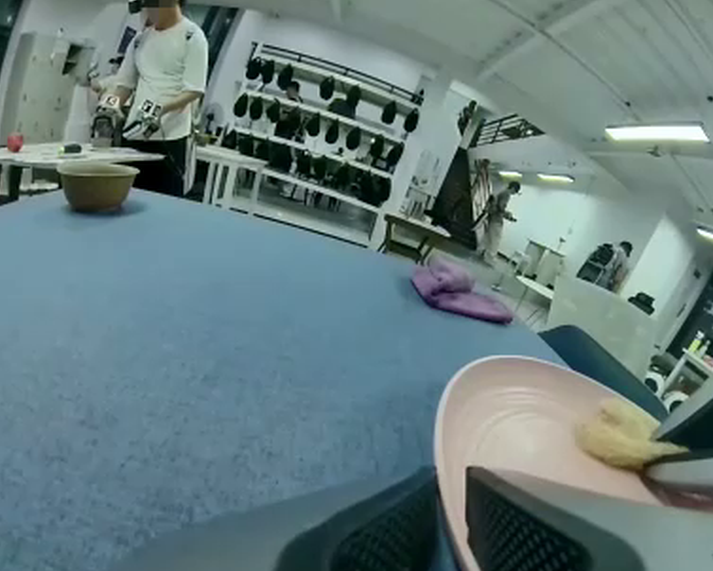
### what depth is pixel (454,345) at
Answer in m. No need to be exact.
0.27

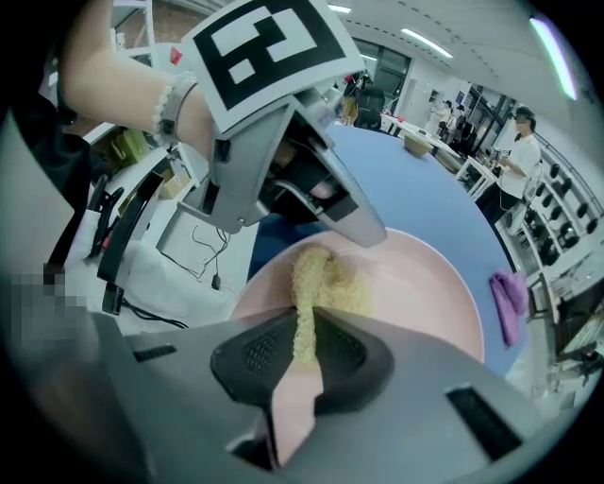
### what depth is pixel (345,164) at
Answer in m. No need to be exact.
0.27

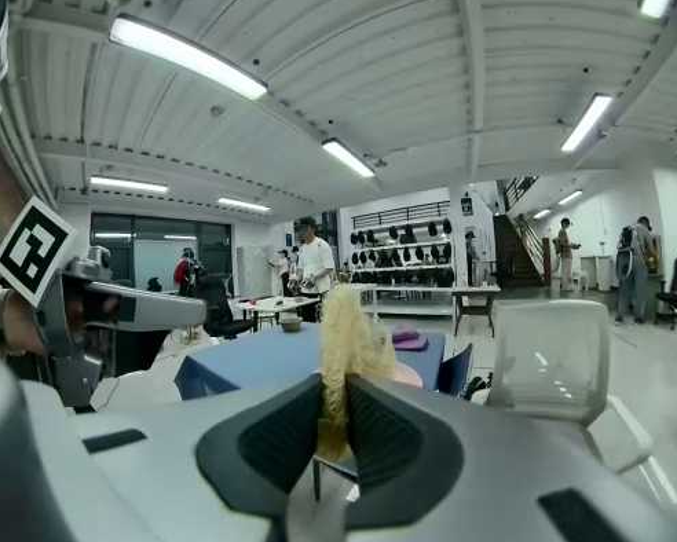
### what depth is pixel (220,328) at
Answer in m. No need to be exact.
2.21

